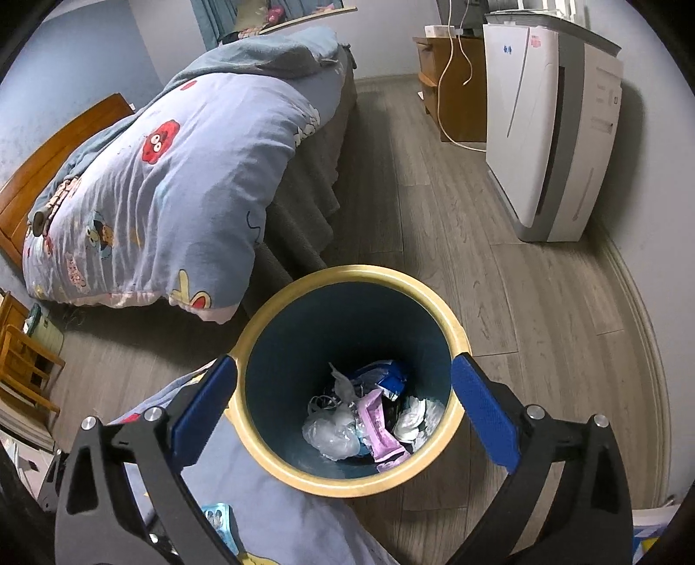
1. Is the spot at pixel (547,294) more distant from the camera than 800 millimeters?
no
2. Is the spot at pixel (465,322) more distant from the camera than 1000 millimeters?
no
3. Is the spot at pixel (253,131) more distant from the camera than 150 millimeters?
yes
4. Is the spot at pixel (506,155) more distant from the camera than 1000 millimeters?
no
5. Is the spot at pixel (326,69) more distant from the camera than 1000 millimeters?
no
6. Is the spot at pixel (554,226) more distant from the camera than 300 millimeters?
yes
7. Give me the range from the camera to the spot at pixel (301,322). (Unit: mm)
Around 356 millimeters.
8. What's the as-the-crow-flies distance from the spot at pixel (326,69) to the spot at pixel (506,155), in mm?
Around 555 millimeters, point to point.
